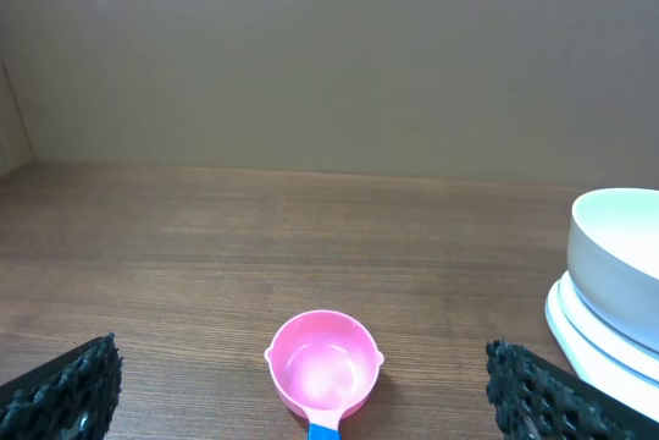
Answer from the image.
> what in-plane offset gets the end effector aligned with the white scale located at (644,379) in the wrist cam view
Measure in cm. Format: JSON Use signs: + is right and up.
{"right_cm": 22.5, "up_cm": -14.1}
